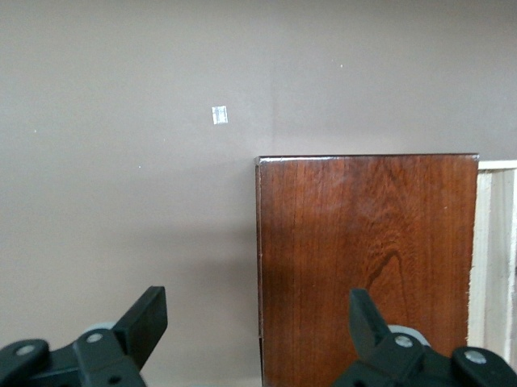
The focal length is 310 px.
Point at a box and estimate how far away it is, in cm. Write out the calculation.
Position in the image: (363, 267)
Edges: (258, 272), (470, 269)
Size in the image = √((470 − 258)² + (272 − 269)²) = 212 px
Real size ≈ 25.7 cm
Depth = focal length × real size ÷ size in the image = 310 × 25.7 ÷ 212 = 37.6 cm
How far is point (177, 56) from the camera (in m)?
0.530
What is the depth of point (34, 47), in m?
0.518
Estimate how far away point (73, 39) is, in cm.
52.0
